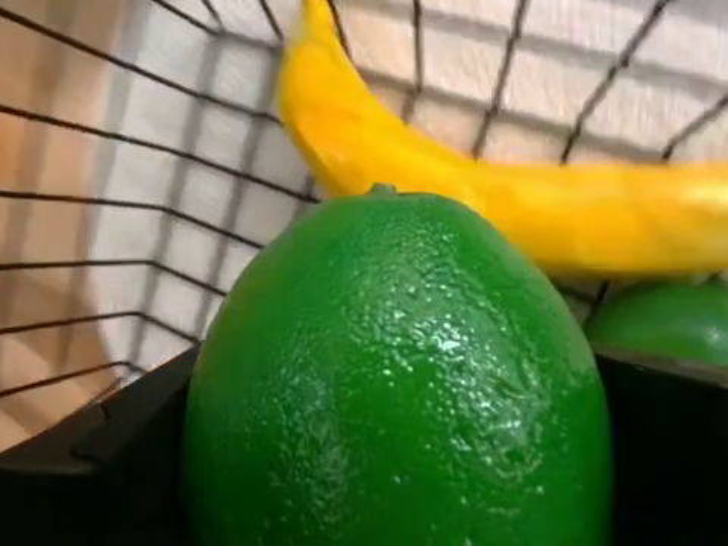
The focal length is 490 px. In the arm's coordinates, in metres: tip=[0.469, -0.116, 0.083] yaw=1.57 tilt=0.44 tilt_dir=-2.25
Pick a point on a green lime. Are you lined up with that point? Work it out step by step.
Green lime: at (680, 328)
Spot straight below the gripper: (371, 356)
Error right in the picture ≈ 0.072 m
Error up in the picture ≈ 0.003 m
Picture right, in the arm's axes = (cos(yaw), sin(yaw)) = (cos(1.57), sin(1.57)) = (0.001, 1.000)
Picture up, in the arm's axes = (-sin(yaw), cos(yaw)) = (-1.000, 0.001)
Move = error right × picture right + error up × picture up = 0.072 × (0.001, 1.000) + 0.003 × (-1.000, 0.001) = (-0.003, 0.072) m
Target = tip + move = (0.469, -0.116) + (-0.003, 0.072) = (0.466, -0.044) m
Length of the move = √((-0.003)² + 0.072²) = 0.072 m
Lined up (within 0.02 m)? 0.072 ≥ 0.02, so no
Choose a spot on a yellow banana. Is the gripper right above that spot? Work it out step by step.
Yellow banana: at (514, 181)
Spot straight below the gripper: (371, 356)
Error right in the picture ≈ 0.029 m
Error up in the picture ≈ 0.042 m
Picture right, in the arm's axes = (cos(yaw), sin(yaw)) = (cos(1.57), sin(1.57)) = (0.001, 1.000)
Picture up, in the arm's axes = (-sin(yaw), cos(yaw)) = (-1.000, 0.001)
Move = error right × picture right + error up × picture up = 0.029 × (0.001, 1.000) + 0.042 × (-1.000, 0.001) = (-0.042, 0.029) m
Target = tip + move = (0.469, -0.116) + (-0.042, 0.029) = (0.427, -0.087) m
Length of the move = √((-0.042)² + 0.029²) = 0.051 m
Lined up (within 0.02 m)? 0.051 ≥ 0.02, so no
